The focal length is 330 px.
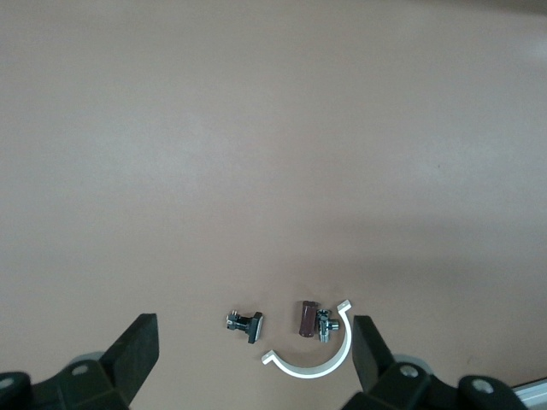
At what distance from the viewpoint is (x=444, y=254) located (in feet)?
2.055

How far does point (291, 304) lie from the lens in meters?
0.633

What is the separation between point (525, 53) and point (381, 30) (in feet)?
0.871

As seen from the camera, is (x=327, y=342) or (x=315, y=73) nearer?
(x=315, y=73)

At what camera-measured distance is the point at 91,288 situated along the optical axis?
630mm

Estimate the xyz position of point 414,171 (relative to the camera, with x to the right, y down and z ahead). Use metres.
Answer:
(0.256, -0.070, 0.614)

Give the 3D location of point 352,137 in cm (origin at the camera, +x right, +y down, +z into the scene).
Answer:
(14.0, -13.2, 60.9)

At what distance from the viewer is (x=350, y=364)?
0.641 metres

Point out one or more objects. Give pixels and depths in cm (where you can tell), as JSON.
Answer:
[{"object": "push button", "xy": [246, 323], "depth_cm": 61.9}, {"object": "ring", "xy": [328, 367]}]

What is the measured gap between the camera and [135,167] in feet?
2.009

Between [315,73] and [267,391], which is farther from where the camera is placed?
[267,391]

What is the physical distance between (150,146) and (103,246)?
0.210m

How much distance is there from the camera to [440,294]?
0.632m

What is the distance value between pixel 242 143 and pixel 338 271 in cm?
29.8

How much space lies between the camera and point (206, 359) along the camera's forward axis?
0.641 metres

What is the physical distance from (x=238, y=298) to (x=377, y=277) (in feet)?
0.881

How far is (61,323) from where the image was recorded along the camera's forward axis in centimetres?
63.6
